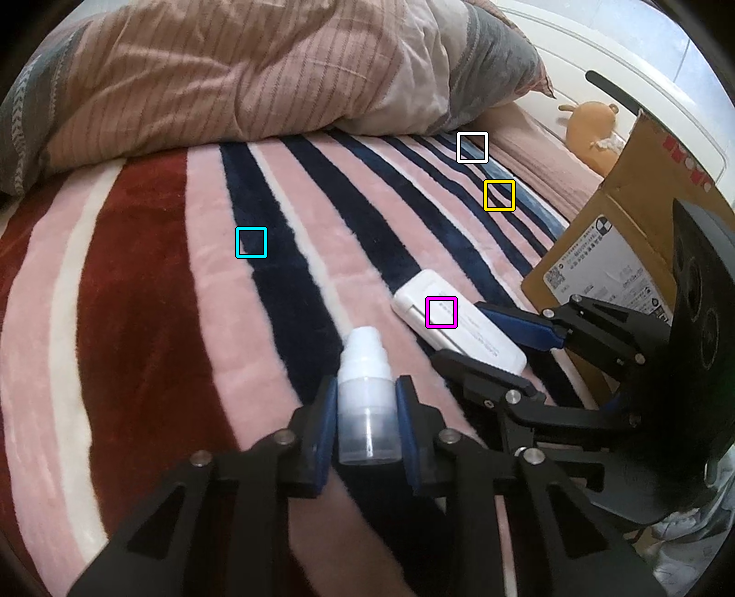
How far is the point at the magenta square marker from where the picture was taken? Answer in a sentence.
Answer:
As far as I can tell, the point at the magenta square marker is 14.5 centimeters from the camera.
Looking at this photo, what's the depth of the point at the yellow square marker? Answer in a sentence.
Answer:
The depth of the point at the yellow square marker is 32.4 centimeters.
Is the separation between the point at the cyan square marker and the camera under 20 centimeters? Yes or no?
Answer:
Yes
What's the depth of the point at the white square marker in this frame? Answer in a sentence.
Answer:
The point at the white square marker is at a depth of 42.8 centimeters.
